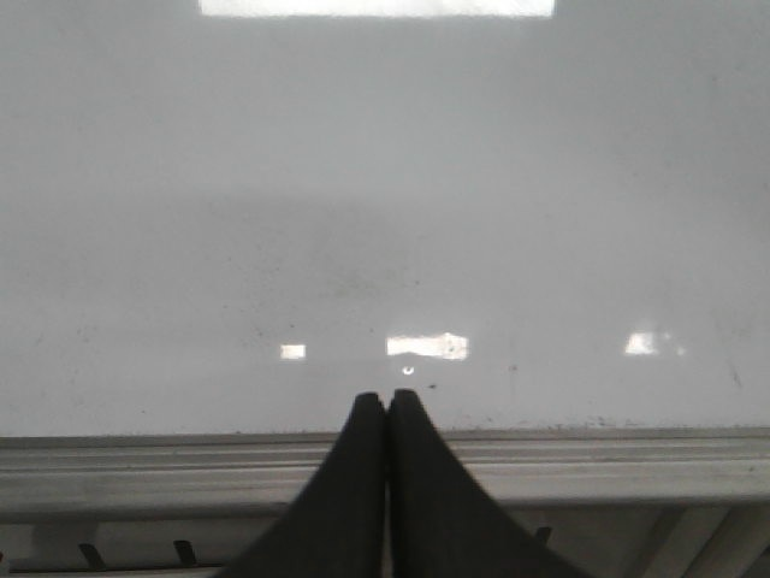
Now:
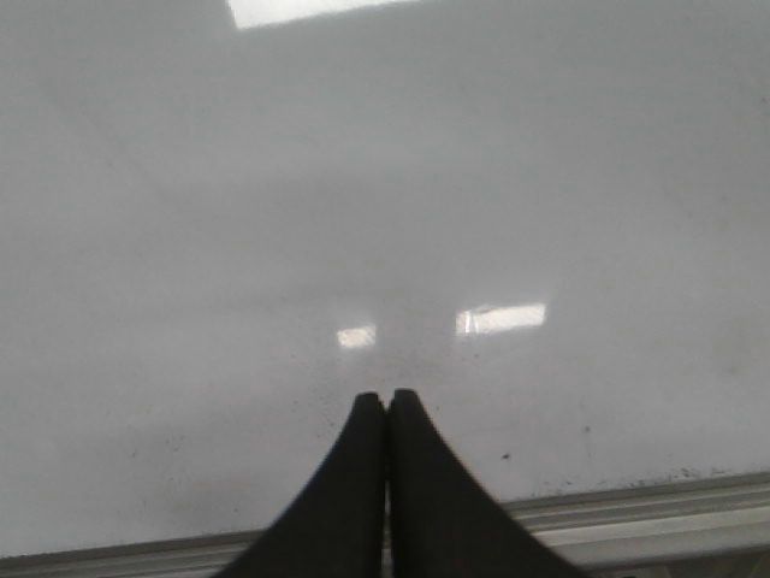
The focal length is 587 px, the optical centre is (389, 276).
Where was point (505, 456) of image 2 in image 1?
[432, 387]
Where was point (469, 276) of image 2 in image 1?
[421, 204]
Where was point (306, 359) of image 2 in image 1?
[242, 263]
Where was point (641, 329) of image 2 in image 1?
[578, 279]
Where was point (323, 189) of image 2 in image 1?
[285, 93]
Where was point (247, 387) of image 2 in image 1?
[175, 283]
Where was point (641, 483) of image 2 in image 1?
[559, 427]
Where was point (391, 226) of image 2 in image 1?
[350, 143]
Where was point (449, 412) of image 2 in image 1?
[382, 336]
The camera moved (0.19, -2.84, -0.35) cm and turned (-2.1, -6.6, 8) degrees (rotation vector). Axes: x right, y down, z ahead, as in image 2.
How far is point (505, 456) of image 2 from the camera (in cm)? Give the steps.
Match in image 1: (432, 387)
Lens distortion: small
With the camera's turn undone = (432, 387) rotated by (2.1, 6.6, -8) degrees = (514, 355)
Disparity in y = 355 - 456 = -101 px
Pixels from centre = 355 - 276 = 79 px
Depth = (focal length * move down - pixels from centre * move ahead) / disparity = (587 * (-2.84) - 79 * (-0.35)) / (-101) = (-1667.08 - (-27.65)) / (-101) = -1639.43 / (-101) = 16.2 cm
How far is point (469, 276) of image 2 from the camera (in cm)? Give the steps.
Match in image 1: (421, 204)
Lens distortion: small
With the camera's turn undone = (421, 204) rotated by (2.1, 6.6, -8) degrees = (478, 172)
Disparity in y = 172 - 276 = -104 px
Pixels from centre = 172 - 276 = -104 px
Depth = (focal length * move down - pixels from centre * move ahead) / disparity = (587 * (-2.84) - (-104) * (-0.35)) / (-104) = (-1667.08 - 36.4) / (-104) = -1703.48 / (-104) = 16.4 cm
